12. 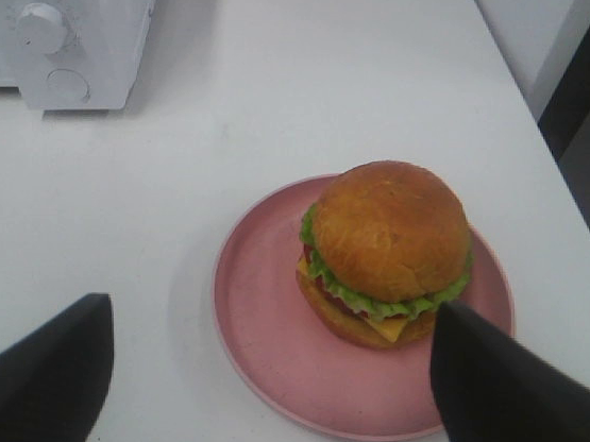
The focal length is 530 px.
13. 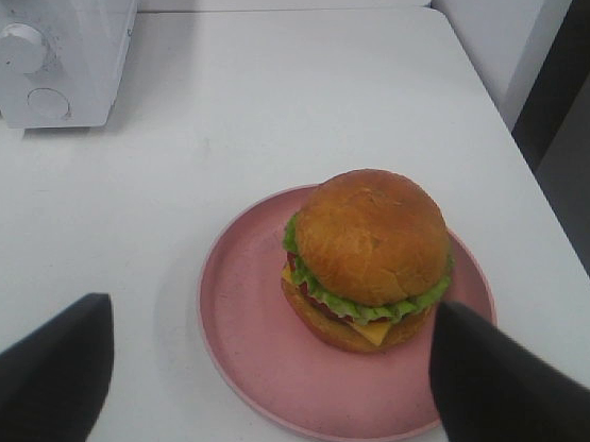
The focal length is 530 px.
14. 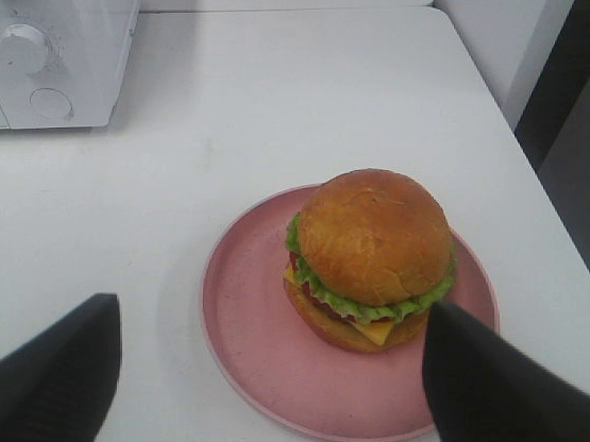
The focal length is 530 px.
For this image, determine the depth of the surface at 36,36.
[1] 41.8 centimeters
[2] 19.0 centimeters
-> [1]
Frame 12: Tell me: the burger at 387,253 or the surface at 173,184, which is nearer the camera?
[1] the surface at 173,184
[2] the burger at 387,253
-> [2]
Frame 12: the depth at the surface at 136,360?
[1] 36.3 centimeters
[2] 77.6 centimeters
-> [1]
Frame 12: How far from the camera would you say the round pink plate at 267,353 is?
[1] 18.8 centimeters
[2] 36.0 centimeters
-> [2]
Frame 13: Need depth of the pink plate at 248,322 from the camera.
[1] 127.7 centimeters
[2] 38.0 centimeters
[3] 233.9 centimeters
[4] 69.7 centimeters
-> [2]
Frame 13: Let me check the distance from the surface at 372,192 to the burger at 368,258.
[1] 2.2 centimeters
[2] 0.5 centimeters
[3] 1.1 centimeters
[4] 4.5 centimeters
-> [4]
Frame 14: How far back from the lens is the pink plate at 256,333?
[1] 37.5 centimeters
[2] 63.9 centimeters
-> [1]
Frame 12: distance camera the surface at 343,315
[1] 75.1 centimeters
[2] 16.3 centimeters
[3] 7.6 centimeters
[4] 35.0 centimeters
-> [4]
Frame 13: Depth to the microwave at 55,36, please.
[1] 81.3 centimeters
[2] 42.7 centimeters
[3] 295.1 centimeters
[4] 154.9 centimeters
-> [2]
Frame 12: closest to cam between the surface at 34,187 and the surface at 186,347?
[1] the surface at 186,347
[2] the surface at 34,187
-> [1]
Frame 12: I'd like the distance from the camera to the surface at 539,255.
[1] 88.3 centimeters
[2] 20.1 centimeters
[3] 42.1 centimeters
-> [3]
